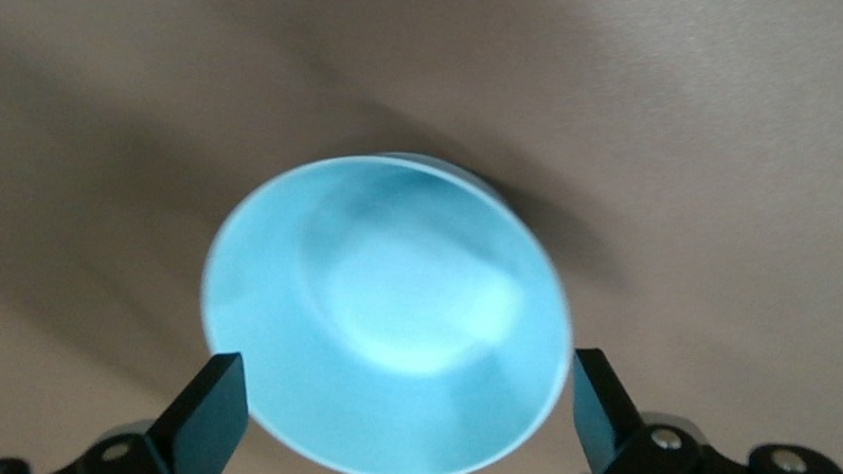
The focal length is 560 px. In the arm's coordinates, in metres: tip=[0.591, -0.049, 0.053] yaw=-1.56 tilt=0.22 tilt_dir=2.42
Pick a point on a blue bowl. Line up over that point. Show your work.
Blue bowl: pixel (388, 301)
Spot straight below the gripper: (436, 288)
Error right in the picture: about -0.019 m
Error up in the picture: about -0.008 m
Picture right, in the arm's axes = (cos(yaw), sin(yaw)) = (cos(-1.56), sin(-1.56)) = (0.011, -1.000)
Picture up, in the arm's axes = (-sin(yaw), cos(yaw)) = (1.000, 0.011)
Move = error right * picture right + error up * picture up = -0.019 * (0.011, -1.000) + (-0.008) * (1.000, 0.011) = (-0.008, 0.019) m
New position = tip + move = (0.591, -0.049) + (-0.008, 0.019) = (0.583, -0.030) m
Distance to move = sqrt((-0.008)^2 + 0.019^2) = 0.021 m
Lined up to begin with (within 0.02 m)? 0.021 >= 0.02, so no
